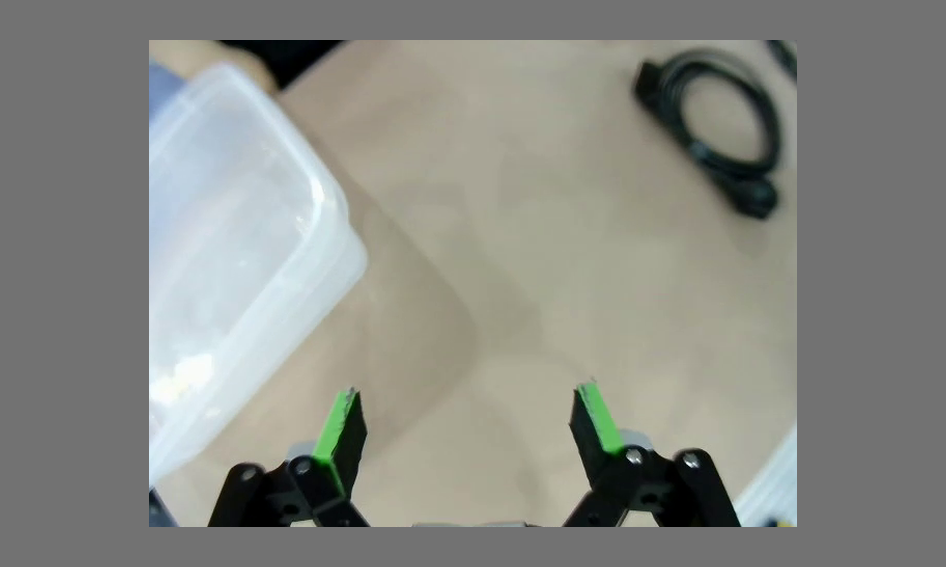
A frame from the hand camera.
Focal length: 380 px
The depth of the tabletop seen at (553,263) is 278 millimetres.
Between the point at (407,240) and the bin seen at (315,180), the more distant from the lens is the point at (407,240).
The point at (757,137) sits 280 millimetres from the camera.
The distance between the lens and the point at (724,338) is 257 millimetres.
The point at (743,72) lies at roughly 292 millimetres from the camera.
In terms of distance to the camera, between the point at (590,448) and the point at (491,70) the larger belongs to the point at (491,70).
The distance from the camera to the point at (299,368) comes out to 282 millimetres.
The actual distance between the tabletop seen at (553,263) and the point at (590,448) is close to 182 millimetres.
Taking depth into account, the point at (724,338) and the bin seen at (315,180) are 313 millimetres apart.
